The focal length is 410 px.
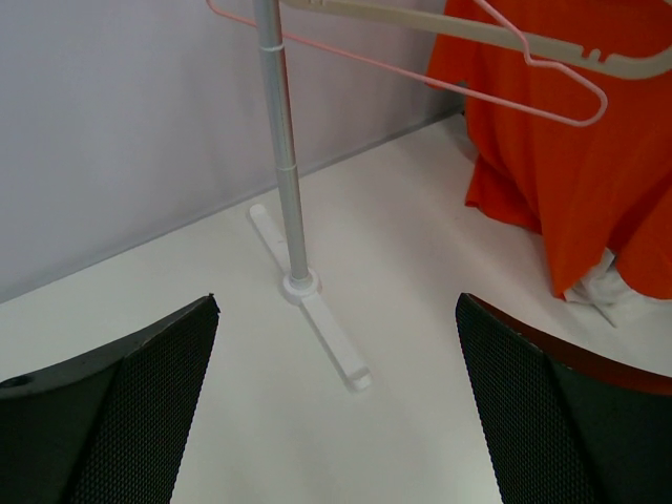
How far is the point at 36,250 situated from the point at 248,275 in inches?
13.53

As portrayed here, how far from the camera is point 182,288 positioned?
2.180ft

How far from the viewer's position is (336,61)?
2.183 ft

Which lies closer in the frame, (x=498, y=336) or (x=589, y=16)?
(x=498, y=336)

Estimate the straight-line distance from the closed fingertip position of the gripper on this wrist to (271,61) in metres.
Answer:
0.265

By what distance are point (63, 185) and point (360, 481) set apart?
22.93 inches

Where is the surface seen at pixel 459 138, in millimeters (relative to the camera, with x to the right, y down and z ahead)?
(251, -229, 809)

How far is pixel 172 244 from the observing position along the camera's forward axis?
723 mm

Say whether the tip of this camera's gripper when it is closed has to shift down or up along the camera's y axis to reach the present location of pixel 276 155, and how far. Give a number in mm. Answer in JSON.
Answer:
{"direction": "up", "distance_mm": 118}

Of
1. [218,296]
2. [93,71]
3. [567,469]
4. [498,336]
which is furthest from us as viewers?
[218,296]

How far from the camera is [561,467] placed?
0.259 ft

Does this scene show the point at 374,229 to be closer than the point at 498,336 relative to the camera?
No

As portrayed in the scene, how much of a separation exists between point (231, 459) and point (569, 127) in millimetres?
584

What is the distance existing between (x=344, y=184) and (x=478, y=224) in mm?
251

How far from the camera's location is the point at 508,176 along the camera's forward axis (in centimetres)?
69.0

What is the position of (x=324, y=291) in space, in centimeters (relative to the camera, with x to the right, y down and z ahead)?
(-1.4, 6.0, 63.4)

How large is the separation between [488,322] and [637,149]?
1.299ft

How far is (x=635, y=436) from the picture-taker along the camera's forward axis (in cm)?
5.9

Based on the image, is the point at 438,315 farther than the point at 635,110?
Yes

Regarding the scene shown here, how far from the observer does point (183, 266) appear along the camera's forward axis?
2.266 feet

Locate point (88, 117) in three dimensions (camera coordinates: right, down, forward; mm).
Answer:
(-332, -184, 552)

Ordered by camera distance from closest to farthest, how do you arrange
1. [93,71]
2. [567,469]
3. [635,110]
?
[567,469] → [635,110] → [93,71]

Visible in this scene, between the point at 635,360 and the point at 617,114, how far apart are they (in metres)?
0.325

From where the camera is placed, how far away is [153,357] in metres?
0.100

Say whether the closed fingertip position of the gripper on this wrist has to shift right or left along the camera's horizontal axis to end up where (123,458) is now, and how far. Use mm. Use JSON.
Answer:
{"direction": "left", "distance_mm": 43}

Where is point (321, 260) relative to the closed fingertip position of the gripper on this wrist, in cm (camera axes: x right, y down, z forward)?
(-1.8, -0.4, 52.0)

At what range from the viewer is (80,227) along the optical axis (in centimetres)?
66.5
